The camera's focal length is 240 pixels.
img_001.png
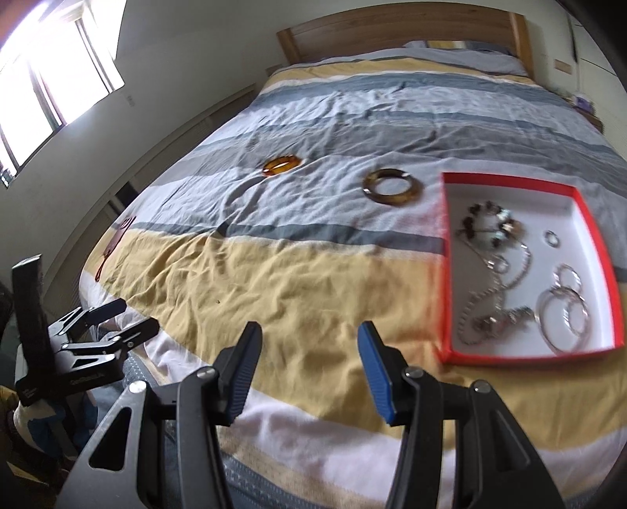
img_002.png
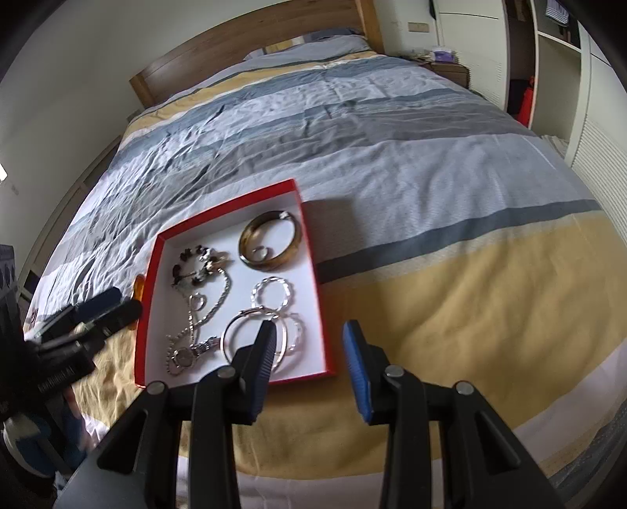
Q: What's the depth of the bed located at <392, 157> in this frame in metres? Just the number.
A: 0.292
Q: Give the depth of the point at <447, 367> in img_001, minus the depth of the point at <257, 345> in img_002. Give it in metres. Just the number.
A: 0.057
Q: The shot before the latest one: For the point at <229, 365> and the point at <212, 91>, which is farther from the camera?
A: point at <212, 91>
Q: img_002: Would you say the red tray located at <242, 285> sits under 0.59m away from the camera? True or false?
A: true
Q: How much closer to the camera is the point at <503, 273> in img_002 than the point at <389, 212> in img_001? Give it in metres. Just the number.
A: 0.107
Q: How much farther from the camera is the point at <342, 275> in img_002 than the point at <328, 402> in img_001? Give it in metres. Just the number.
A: 0.058
